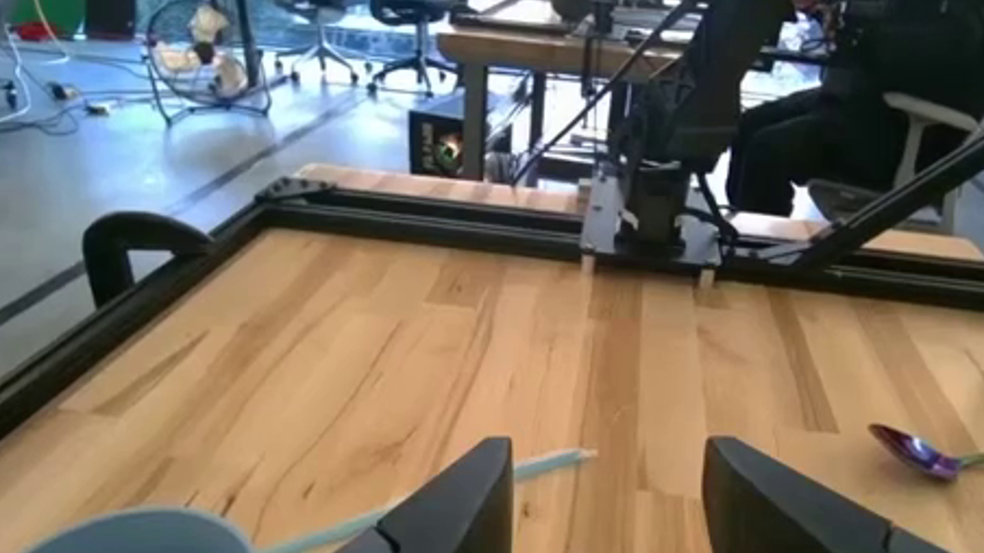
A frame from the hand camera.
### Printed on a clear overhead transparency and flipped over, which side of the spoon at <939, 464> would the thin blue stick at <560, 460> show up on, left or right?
right

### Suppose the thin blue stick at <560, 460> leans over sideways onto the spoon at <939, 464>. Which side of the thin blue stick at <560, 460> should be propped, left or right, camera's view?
right

